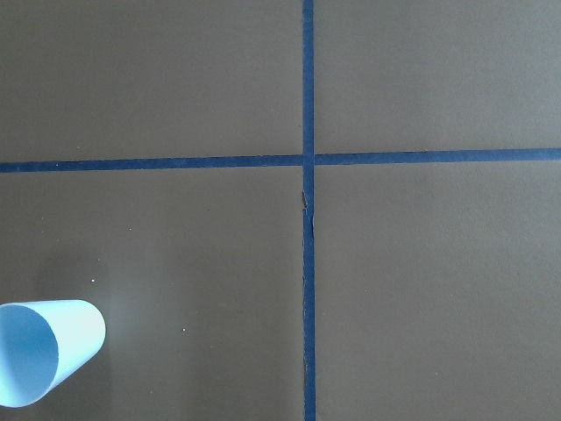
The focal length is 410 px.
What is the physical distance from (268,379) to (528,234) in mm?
260

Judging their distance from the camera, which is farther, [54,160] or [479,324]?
[54,160]

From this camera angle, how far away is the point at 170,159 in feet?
1.26

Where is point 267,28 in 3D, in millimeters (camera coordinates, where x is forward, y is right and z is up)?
(380, -13, 169)

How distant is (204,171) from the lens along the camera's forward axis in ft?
1.25

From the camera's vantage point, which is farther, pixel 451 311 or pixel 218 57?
pixel 218 57

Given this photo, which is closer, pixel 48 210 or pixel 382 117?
pixel 382 117

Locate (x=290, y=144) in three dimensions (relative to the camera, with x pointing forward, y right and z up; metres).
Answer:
(0.373, 0.008, 0.060)

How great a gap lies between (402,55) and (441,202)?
136mm

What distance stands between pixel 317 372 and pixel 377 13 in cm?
32.9

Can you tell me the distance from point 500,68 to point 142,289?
15.03 inches

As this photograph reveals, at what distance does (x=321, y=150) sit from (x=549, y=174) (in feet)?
0.65

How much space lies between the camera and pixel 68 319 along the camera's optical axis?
0.33m

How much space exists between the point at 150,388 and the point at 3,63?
35.3 centimetres

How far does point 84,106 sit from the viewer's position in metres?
0.40

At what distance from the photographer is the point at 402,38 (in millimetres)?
367

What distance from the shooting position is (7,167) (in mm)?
402

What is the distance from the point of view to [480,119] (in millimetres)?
357

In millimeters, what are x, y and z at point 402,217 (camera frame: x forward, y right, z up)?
(360, 107, -8)

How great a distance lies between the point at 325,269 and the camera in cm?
36.5

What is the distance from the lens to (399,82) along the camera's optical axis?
365 millimetres
